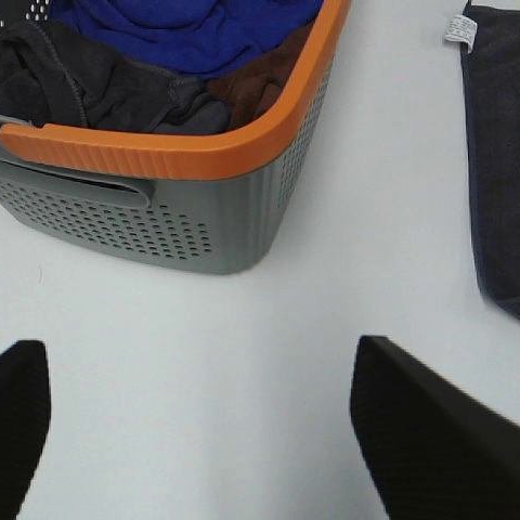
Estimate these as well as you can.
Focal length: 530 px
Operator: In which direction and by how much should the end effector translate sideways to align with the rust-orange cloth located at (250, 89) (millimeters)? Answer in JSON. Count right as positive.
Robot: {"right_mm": 39}
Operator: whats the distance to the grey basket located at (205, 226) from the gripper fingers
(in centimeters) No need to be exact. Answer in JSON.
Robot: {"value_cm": 21}
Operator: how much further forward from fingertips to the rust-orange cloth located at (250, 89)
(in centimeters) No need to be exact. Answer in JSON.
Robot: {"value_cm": 28}
